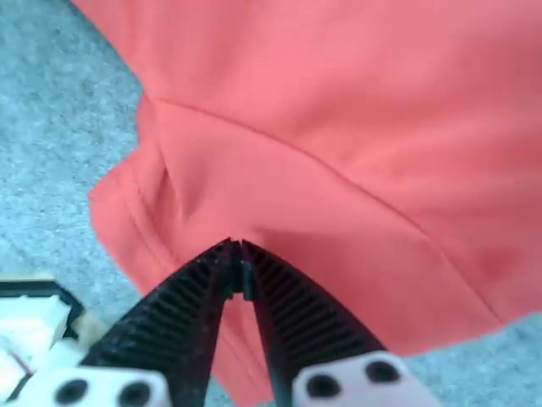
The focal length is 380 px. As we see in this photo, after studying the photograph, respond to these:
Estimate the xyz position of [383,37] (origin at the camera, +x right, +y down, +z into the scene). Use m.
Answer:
(0.035, -0.049, 0.117)

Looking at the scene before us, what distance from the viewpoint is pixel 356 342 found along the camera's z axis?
0.09 metres

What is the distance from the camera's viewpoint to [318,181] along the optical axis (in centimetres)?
13.6

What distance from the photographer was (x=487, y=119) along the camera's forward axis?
0.410 feet

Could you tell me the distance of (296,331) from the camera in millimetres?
90

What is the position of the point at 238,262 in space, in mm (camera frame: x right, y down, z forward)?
(-9, 21, 124)

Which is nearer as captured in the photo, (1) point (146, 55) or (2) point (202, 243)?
(1) point (146, 55)

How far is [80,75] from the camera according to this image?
0.422 ft

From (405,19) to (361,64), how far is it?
17 millimetres

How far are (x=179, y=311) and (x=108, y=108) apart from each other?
7.7 cm

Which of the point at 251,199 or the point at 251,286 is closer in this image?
the point at 251,286

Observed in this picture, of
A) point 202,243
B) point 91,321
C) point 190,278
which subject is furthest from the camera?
point 91,321

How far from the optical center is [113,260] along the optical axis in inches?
6.54

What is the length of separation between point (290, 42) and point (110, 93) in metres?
0.06

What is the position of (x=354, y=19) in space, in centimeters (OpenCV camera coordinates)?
(2.6, -5.3, 11.5)

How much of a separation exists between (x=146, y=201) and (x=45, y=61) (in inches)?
2.26

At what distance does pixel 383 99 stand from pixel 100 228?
4.66 inches

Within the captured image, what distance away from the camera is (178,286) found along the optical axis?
104 millimetres

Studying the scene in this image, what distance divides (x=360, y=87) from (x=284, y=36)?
0.03 metres

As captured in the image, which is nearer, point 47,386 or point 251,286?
point 47,386

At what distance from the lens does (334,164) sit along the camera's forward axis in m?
0.13

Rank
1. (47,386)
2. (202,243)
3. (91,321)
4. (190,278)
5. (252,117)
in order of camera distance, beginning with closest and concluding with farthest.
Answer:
(47,386)
(190,278)
(252,117)
(202,243)
(91,321)

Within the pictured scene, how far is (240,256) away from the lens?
0.12 metres
